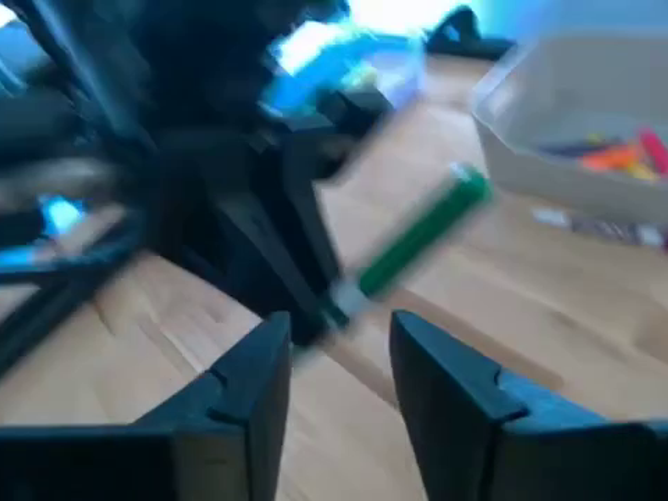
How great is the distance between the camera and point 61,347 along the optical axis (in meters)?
0.49

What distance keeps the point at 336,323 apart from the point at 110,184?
3.39 inches

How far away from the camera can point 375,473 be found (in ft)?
1.03

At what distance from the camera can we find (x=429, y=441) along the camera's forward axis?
0.272ft

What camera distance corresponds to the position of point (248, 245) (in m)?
0.15

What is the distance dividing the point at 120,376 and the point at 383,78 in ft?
1.61

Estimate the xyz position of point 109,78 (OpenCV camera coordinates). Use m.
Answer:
(-0.080, -0.061, 0.155)

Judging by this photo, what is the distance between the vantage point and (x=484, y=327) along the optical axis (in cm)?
35.7

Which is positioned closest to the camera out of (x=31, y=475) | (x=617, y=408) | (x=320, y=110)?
(x=31, y=475)

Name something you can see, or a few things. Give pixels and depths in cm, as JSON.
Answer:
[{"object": "grey open bin", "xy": [628, 105], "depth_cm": 42.6}, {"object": "marker", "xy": [412, 238], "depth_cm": 11.8}]

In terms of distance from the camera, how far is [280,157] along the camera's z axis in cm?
16.3

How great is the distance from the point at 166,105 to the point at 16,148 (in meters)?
0.05

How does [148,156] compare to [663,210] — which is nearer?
[148,156]

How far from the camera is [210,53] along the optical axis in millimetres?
159

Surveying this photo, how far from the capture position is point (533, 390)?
0.07 m

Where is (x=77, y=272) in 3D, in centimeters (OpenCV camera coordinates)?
(-29.9, 2.5, 50.6)

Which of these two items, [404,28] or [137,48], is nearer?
[137,48]

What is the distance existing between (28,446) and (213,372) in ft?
0.13
